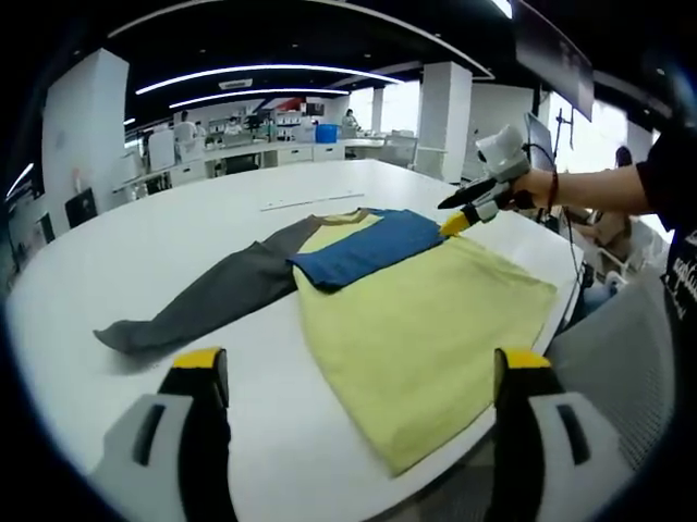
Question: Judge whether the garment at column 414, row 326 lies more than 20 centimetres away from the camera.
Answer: yes

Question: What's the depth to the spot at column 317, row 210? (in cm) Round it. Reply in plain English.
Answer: The spot at column 317, row 210 sits 53 centimetres from the camera.

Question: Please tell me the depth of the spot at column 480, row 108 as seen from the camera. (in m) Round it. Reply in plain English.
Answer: Looking through the camera, the spot at column 480, row 108 is about 3.78 metres away.

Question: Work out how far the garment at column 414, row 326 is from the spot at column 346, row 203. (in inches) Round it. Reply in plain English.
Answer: The segment joining the garment at column 414, row 326 and the spot at column 346, row 203 has a length of 16 inches.

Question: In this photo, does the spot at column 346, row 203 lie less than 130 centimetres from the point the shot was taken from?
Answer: yes

